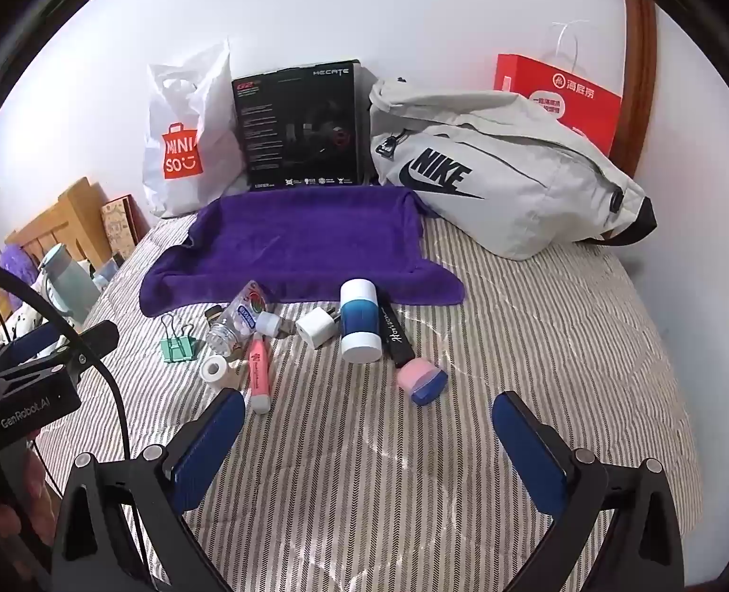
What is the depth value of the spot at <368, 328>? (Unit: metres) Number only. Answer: 0.25
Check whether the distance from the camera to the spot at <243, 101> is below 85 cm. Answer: yes
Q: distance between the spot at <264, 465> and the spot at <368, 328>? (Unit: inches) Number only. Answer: 6
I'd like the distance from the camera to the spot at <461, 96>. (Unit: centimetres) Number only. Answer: 32
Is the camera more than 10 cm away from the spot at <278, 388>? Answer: yes
